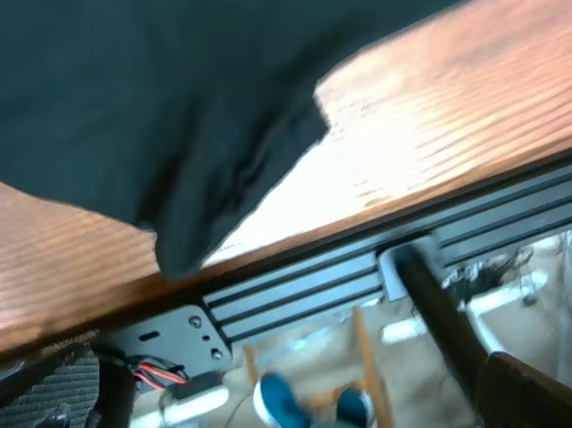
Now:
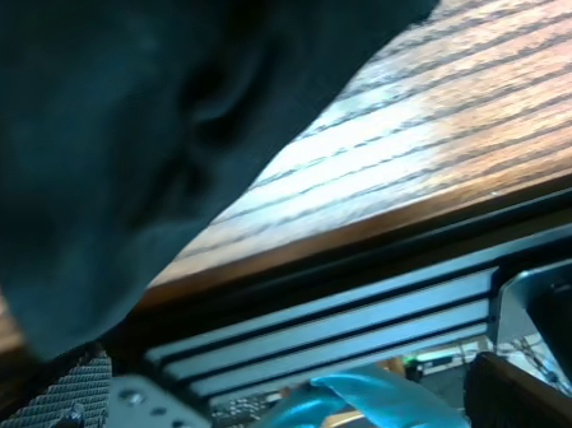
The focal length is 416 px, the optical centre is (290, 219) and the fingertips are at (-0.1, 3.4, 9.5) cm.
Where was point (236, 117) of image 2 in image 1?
[255, 175]
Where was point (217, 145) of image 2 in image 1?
[245, 188]
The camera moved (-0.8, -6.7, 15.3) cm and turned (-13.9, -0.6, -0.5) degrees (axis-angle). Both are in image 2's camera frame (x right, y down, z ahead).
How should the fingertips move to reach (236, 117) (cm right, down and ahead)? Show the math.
Match in image 1: (255, 175)
Lens distortion: small
Corrected for the turn = (255, 175) rotated by (13.9, 0.6, 0.5) degrees = (258, 68)
Parallax in y = 68 − 117 = -49 px
Pixels from centre = 68 − 219 = -151 px
Depth = (focal length × move down − pixels from centre × move ahead) ÷ parallax = (416 × (-6.7) − (-151) × 15.3) ÷ (-49) = (-2787.2 − (-2310.3)) ÷ (-49) = -476.9 ÷ (-49) = 9.7 cm
Right of the camera = (x − centre x) × depth ÷ focal length = (236 − 290) × 9.7 ÷ 416 = -1.3 cm
Down from the camera = (y − centre y) × depth ÷ focal length = (117 − 219) × 9.7 ÷ 416 = -2.4 cm
Offset = (right, down, depth) − fingertips = (-1.3, -2.4, 9.7) − (-0.1, 3.4, 9.5) = (-1.2, -5.8, 0.2) cm
Between the fingers? no
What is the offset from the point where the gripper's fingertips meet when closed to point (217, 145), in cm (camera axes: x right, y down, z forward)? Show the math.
Match in image 1: (245, 188)
Lens distortion: small
Corrected for the turn = (245, 188) rotated by (13.9, 0.6, 0.5) degrees = (248, 82)
Parallax in y = 82 − 145 = -63 px
Pixels from centre = 82 − 219 = -137 px
Depth = (focal length × move down − pixels from centre × move ahead) ÷ parallax = (416 × (-6.7) − (-137) × 15.3) ÷ (-63) = (-2787.2 − (-2096.1)) ÷ (-63) = -691.1 ÷ (-63) = 11.0 cm
Right of the camera = (x − centre x) × depth ÷ focal length = (217 − 290) × 11.0 ÷ 416 = -1.9 cm
Down from the camera = (y − centre y) × depth ÷ focal length = (145 − 219) × 11.0 ÷ 416 = -2.0 cm
Offset = (right, down, depth) − fingertips = (-1.9, -2.0, 11.0) − (-0.1, 3.4, 9.5) = (-1.8, -5.4, 1.5) cm
Between the fingers? no
